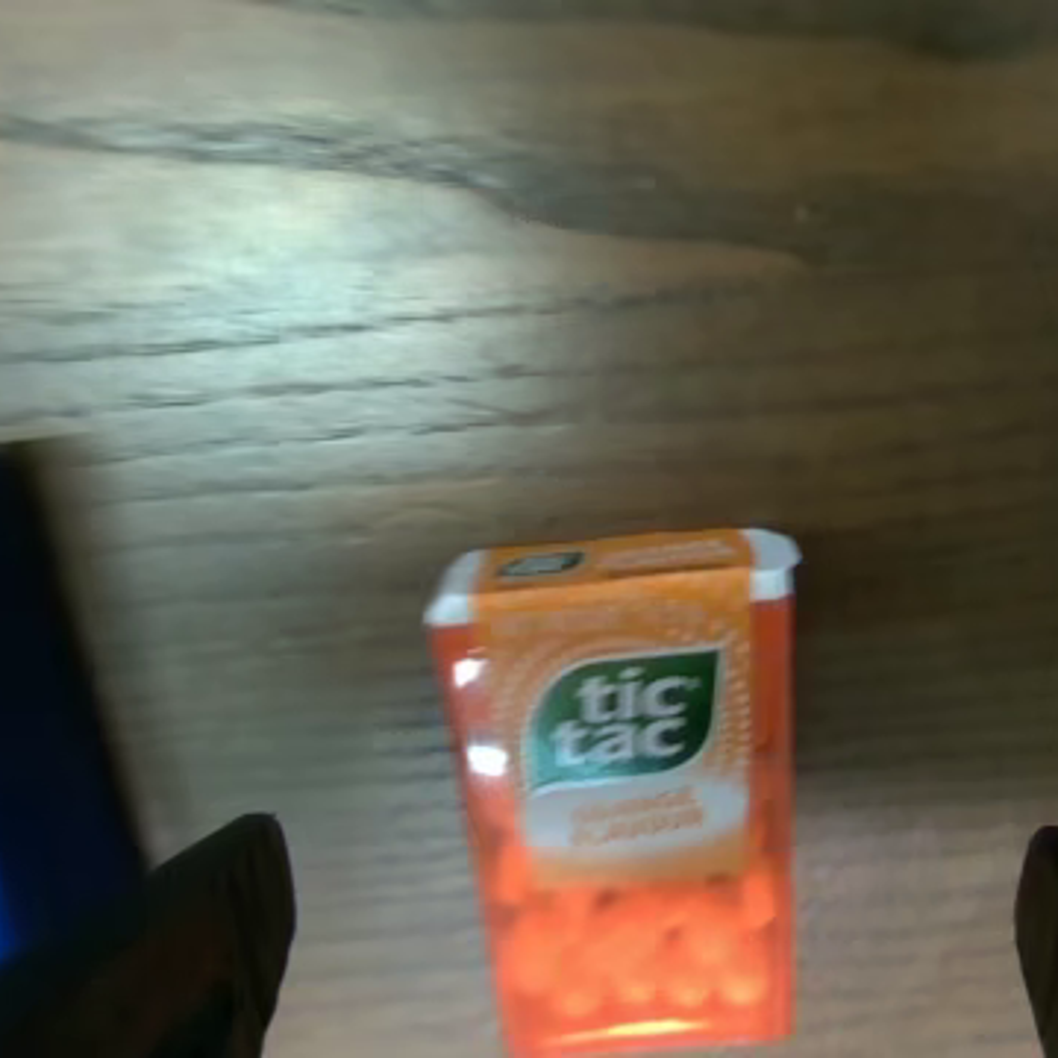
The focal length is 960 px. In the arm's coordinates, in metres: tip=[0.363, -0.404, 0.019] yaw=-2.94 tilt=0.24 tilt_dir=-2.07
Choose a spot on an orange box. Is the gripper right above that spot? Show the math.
Orange box: pixel (618, 777)
Spot straight below the gripper: (631, 841)
Gap right in the image ≈ -0.001 m
Gap up in the image ≈ 0.007 m
Image right, in the arm's axes = (cos(yaw), sin(yaw)) = (cos(-2.94), sin(-2.94)) = (-0.980, -0.200)
Image up, in the arm's axes = (-sin(yaw), cos(yaw)) = (0.200, -0.980)
Move = gap right * image right + gap up * image up = -0.001 * (-0.980, -0.200) + 0.007 * (0.200, -0.980) = (0.002, -0.007) m
New position = tip + move = (0.363, -0.404) + (0.002, -0.007) = (0.365, -0.411) m
Distance to move = sqrt(0.002^2 + (-0.007)^2) = 0.007 m
Lined up (within 0.02 m)? 0.007 < 0.02, so yes
